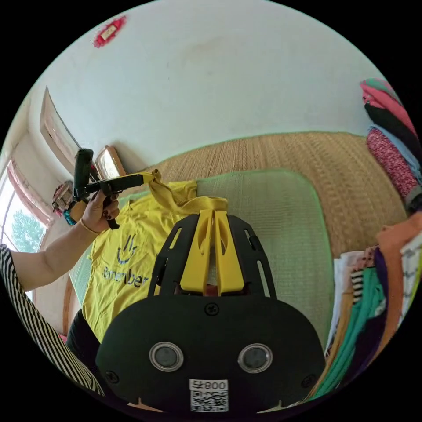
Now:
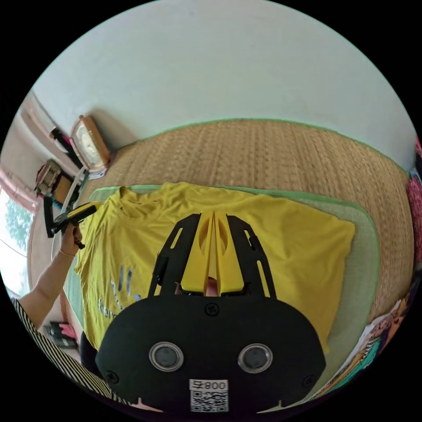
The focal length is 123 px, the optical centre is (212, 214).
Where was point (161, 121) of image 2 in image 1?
[163, 153]
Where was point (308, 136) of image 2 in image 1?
[249, 144]
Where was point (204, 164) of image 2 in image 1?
[184, 172]
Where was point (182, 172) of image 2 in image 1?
[172, 179]
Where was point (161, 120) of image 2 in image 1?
[163, 152]
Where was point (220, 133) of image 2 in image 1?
[196, 156]
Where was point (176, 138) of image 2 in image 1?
[172, 162]
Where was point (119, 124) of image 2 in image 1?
[134, 154]
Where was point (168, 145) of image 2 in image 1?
[167, 167]
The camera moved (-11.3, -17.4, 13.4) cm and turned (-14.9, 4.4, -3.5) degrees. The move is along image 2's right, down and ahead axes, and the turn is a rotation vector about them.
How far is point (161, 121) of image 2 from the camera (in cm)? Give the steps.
Match in image 1: (163, 153)
Lens distortion: too large to triangulate
Estimated depth ≈ 35.2 cm
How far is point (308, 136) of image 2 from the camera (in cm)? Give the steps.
Match in image 1: (249, 144)
Lens distortion: too large to triangulate
Estimated depth ≈ 22.6 cm
